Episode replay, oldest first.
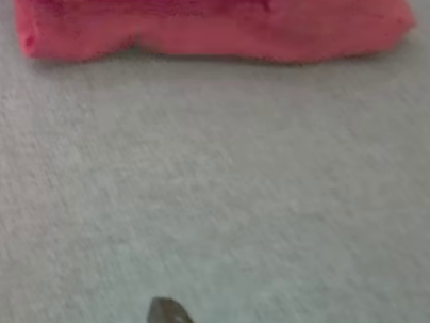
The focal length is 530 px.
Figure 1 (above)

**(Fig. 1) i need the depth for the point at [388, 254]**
roughly 171 mm

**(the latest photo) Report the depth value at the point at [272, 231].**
roughly 167 mm

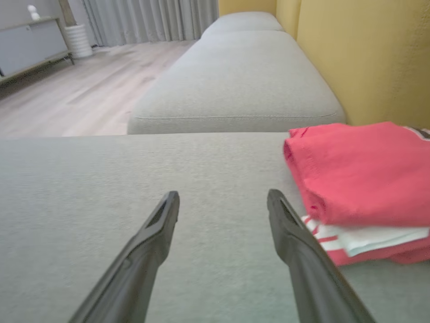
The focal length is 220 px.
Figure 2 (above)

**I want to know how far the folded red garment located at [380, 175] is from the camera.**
roughly 188 mm

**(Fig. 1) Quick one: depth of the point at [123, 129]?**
roughly 180 mm

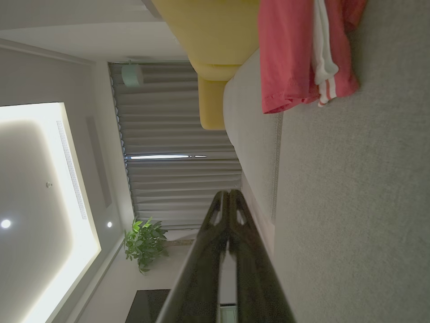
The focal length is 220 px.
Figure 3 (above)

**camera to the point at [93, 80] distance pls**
roughly 3484 mm

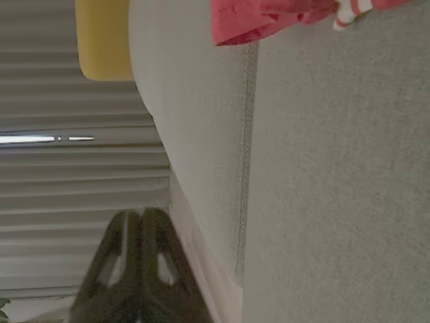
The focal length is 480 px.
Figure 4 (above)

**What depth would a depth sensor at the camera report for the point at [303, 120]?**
roughly 287 mm

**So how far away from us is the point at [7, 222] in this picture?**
roughly 3833 mm

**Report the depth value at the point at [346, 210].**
roughly 237 mm

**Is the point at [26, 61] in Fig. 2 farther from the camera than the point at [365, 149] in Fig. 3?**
yes

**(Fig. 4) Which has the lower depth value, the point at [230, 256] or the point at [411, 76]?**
the point at [411, 76]

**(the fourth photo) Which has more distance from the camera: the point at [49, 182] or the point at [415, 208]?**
the point at [49, 182]

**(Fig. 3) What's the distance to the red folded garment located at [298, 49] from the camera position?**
roughly 182 mm

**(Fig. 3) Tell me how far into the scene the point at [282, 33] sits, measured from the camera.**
roughly 209 mm

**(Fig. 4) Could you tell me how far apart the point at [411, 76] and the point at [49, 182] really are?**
roughly 3897 mm

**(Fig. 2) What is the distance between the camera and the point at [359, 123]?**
roughly 493 mm

